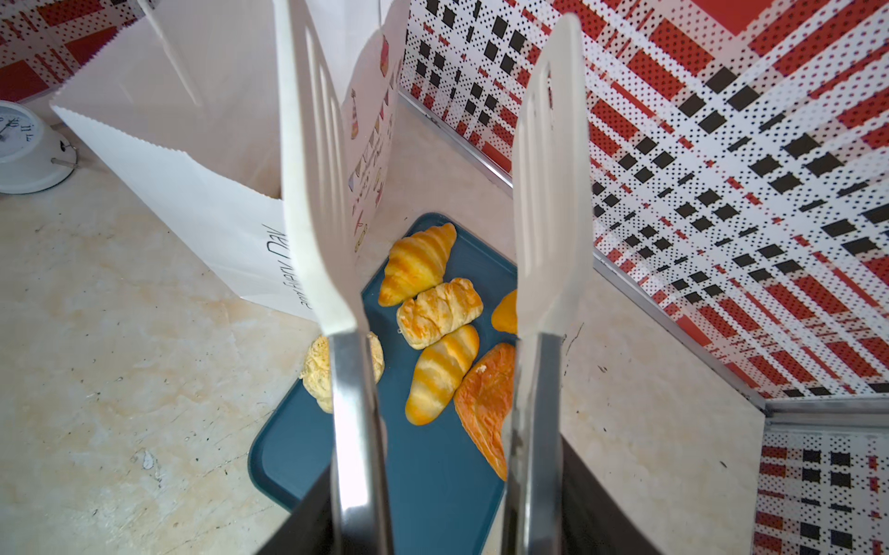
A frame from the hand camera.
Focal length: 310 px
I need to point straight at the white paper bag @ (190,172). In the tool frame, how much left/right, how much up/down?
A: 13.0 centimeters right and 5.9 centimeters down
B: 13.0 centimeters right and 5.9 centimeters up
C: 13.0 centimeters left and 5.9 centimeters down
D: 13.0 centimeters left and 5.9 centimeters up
D
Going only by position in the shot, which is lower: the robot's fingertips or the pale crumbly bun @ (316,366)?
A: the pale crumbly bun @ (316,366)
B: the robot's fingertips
B
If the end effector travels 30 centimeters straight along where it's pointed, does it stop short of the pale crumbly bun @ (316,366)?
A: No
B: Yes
A
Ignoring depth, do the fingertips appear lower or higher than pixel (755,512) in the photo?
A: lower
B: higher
B
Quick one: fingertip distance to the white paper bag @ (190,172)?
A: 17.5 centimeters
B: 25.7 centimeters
A
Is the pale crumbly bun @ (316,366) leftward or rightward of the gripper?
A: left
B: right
A
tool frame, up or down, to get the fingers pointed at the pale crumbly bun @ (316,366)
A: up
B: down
B
